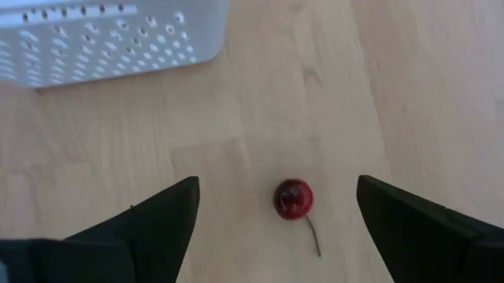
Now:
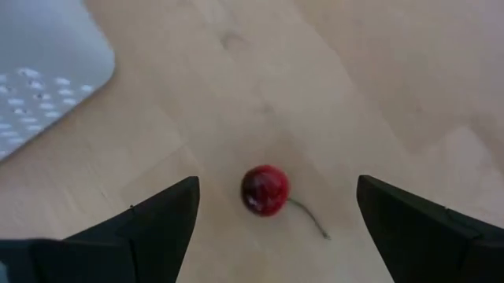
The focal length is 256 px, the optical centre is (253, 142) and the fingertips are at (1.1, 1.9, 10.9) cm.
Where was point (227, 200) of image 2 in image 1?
[258, 196]
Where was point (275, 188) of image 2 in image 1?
[303, 199]
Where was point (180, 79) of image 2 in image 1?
[260, 87]
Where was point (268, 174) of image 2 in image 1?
[301, 186]
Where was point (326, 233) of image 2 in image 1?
[320, 253]
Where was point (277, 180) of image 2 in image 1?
[306, 194]
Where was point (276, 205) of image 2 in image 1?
[297, 214]
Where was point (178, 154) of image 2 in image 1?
[233, 142]
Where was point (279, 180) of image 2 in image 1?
[308, 194]
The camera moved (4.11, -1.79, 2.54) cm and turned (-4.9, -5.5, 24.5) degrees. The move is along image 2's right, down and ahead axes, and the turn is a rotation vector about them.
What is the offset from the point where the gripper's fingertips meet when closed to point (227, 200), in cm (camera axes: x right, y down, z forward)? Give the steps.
In image 1: (258, 196)
Lens distortion: small
With the camera's turn undone = (258, 196) rotated by (4.9, 5.5, -24.5) degrees = (299, 163)
Shift in x = 299 - 227 = 72 px
Pixels from centre = 299 - 253 = 46 px
Depth = (focal length · move right - pixels from centre · move ahead) / shift = (256 · 4.11 - 46 · 2.54) / 72 = (1052.16 - 116.84) / 72 = 935.32 / 72 = 13.0 cm
Right of the camera = (x - centre x) · depth / focal length = (227 - 253) · 13.0 / 256 = -1.3 cm
Down from the camera = (y - centre y) · depth / focal length = (200 - 142) · 13.0 / 256 = 2.9 cm
Offset = (right, down, depth) - fingertips = (-1.3, 2.9, 13.0) - (1.1, 1.9, 10.9) = (-2.4, 1.0, 2.1) cm
Would closing now pinch that exact spot? no
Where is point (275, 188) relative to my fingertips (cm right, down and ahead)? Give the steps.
In image 1: (303, 199)
Lens distortion: small
With the camera's turn undone = (303, 199) rotated by (4.9, 5.5, -24.5) degrees = (343, 147)
Shift in x = 343 - 275 = 68 px
Pixels from centre = 343 - 253 = 90 px
Depth = (focal length · move right - pixels from centre · move ahead) / shift = (256 · 4.11 - 90 · 2.54) / 68 = (1052.16 - 228.6) / 68 = 823.56 / 68 = 12.1 cm
Right of the camera = (x - centre x) · depth / focal length = (275 - 253) · 12.1 / 256 = 1.0 cm
Down from the camera = (y - centre y) · depth / focal length = (188 - 142) · 12.1 / 256 = 2.2 cm
Offset = (right, down, depth) - fingertips = (1.0, 2.2, 12.1) - (1.1, 1.9, 10.9) = (-0.1, 0.3, 1.2) cm
Would closing now pinch that exact spot? maybe
